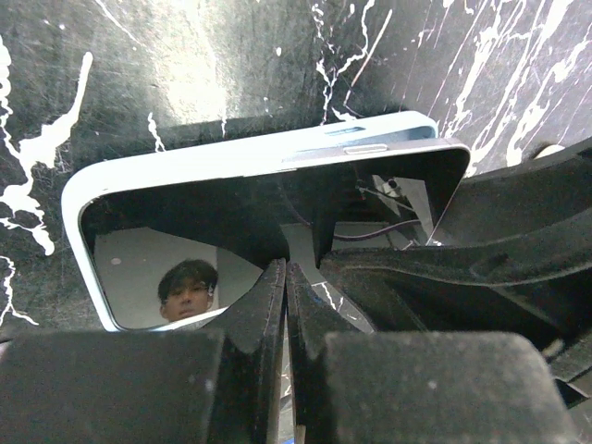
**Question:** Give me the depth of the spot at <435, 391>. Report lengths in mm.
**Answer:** Around 31mm

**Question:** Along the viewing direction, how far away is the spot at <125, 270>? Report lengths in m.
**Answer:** Around 0.117m

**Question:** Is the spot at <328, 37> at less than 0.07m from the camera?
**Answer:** Nope

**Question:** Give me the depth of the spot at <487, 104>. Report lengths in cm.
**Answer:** Around 19.0cm

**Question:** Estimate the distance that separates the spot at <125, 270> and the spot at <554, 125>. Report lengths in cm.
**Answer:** Around 27.3cm

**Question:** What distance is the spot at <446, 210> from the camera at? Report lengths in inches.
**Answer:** Around 6.7in

